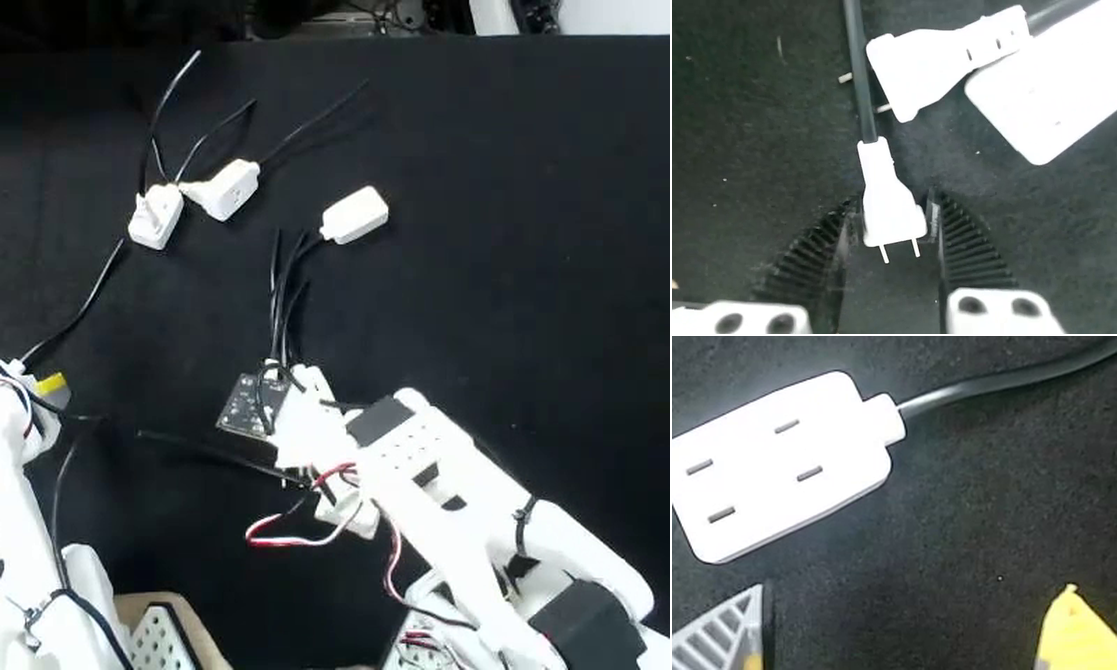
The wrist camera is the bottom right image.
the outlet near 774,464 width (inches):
1.2
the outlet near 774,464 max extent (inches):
2.2
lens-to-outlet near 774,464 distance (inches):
5.6
